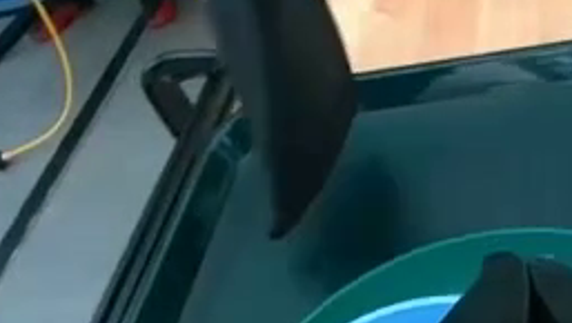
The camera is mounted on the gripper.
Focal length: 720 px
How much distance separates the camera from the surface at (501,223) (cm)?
Around 39.2 cm.
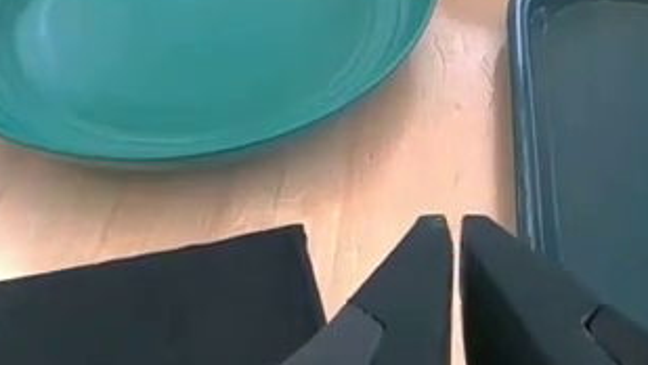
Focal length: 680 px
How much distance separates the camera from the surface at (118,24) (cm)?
Around 35.3 cm.
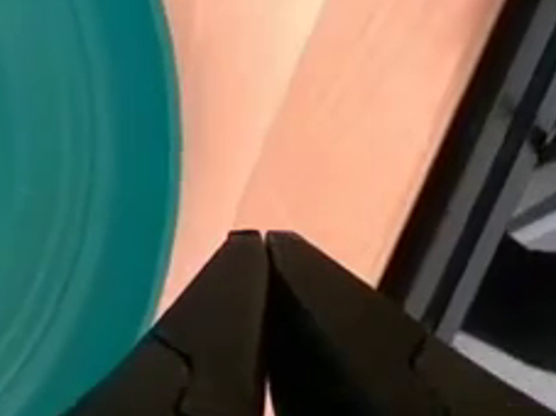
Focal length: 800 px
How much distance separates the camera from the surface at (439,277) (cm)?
Around 24.6 cm.
